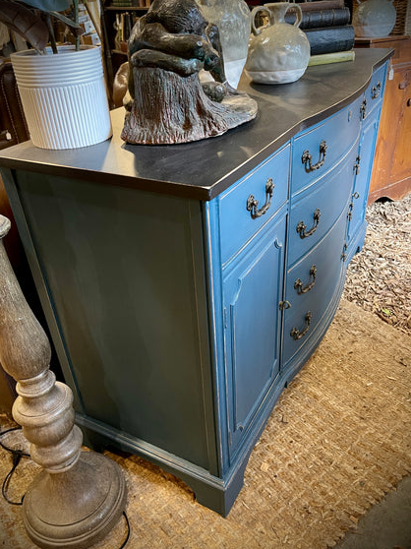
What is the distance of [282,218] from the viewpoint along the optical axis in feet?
3.79

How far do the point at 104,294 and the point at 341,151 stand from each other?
92 cm

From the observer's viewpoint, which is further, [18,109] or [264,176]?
[18,109]

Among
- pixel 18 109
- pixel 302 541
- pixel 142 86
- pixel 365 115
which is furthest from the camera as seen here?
pixel 18 109

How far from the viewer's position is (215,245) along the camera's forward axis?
82 centimetres

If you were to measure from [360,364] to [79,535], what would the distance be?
113 centimetres

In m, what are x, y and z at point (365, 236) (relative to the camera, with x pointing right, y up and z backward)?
(0.92, 0.22, -2.58)

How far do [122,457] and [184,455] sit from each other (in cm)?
30

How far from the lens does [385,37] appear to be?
7.34 feet

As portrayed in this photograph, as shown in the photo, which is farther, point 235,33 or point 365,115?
point 365,115

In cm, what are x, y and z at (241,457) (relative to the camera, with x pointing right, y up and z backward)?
(10, -49, -119)

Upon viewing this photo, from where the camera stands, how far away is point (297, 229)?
49.8 inches

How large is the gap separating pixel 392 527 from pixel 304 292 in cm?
68

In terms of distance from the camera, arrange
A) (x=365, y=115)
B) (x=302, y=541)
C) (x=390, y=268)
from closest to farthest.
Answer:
(x=302, y=541)
(x=365, y=115)
(x=390, y=268)

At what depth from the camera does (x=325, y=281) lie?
1662mm

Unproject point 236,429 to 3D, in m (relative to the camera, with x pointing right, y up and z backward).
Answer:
(0.08, -0.40, -1.14)

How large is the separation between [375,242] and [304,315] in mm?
1234

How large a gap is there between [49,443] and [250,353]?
20.6 inches

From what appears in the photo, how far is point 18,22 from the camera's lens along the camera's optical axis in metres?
0.87

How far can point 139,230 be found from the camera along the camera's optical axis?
0.87m

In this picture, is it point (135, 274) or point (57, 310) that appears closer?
point (135, 274)

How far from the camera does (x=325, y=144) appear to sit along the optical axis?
49.7 inches

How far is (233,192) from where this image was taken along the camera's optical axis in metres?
0.84
